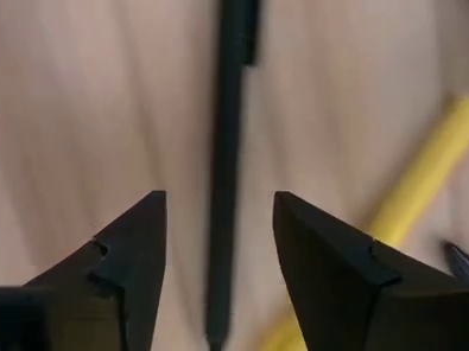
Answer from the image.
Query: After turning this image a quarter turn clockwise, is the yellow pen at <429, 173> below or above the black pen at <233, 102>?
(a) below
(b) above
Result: a
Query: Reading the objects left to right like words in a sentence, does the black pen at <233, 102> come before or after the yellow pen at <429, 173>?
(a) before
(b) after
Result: a
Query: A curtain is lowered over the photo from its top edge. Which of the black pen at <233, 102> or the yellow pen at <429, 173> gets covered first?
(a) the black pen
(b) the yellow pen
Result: a
